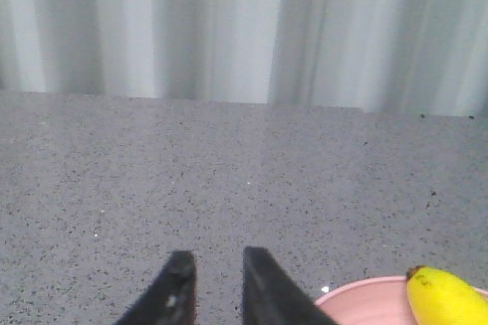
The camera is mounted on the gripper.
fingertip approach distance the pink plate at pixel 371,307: 17.1 cm
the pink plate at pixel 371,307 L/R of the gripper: Right
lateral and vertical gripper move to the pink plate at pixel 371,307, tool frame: Right 10.4 cm / down 12.6 cm
